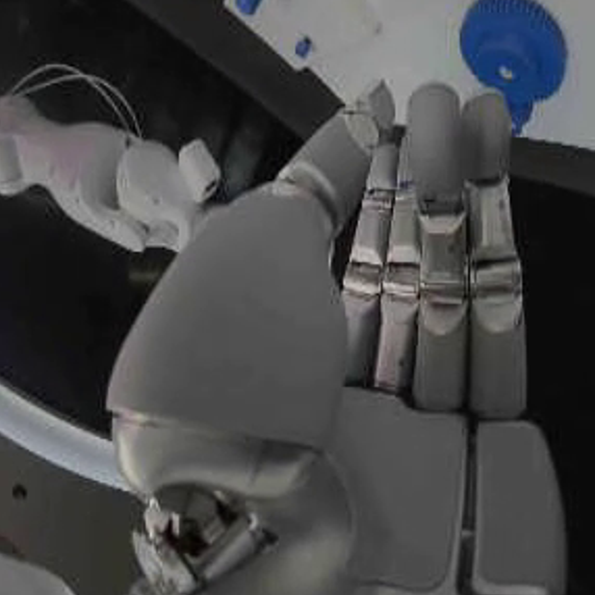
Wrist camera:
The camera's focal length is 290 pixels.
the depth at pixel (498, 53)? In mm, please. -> 94 mm
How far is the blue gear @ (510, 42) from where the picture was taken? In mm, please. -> 87 mm
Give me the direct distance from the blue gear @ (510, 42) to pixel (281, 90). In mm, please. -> 414 mm
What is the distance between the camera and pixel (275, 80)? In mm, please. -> 404 mm
